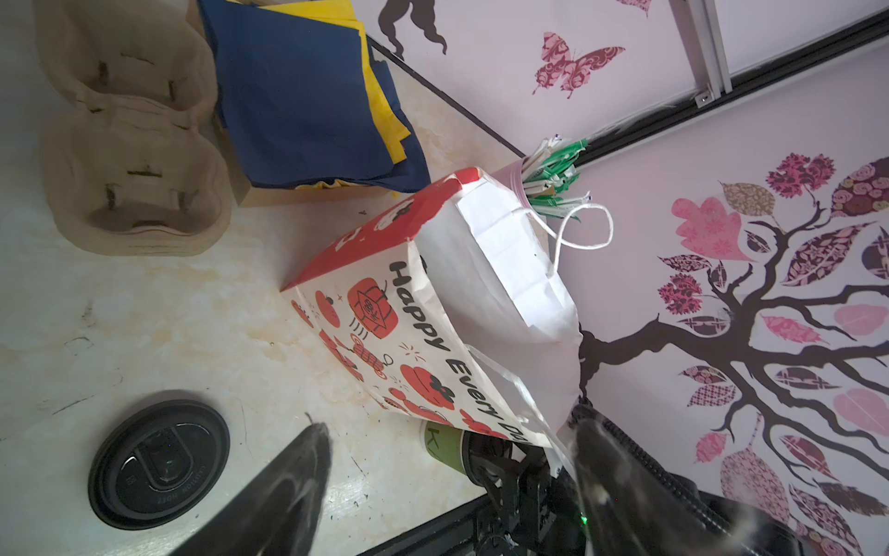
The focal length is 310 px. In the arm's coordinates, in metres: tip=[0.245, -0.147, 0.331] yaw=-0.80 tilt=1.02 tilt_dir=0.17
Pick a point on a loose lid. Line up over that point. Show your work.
Loose lid: at (159, 464)
Spot straight below the gripper: (230, 396)
Offset right in the picture ≈ -0.046 m
Offset up in the picture ≈ -0.046 m
Picture right, in the arm's axes = (cos(yaw), sin(yaw)) = (cos(-0.80), sin(-0.80)) = (0.697, -0.717)
Picture up, in the arm's axes = (-sin(yaw), cos(yaw)) = (0.717, 0.697)
Move = offset right × picture right + offset up × picture up = -0.046 × (0.697, -0.717) + (-0.046) × (0.717, 0.697) = (-0.065, 0.001) m
Goal = tip + move = (0.245, -0.147) + (-0.065, 0.001) = (0.180, -0.146) m
Length of the move = √((-0.065)² + 0.001²) = 0.065 m
Lined up already (within 0.02 m)? 0.065 ≥ 0.02, so no
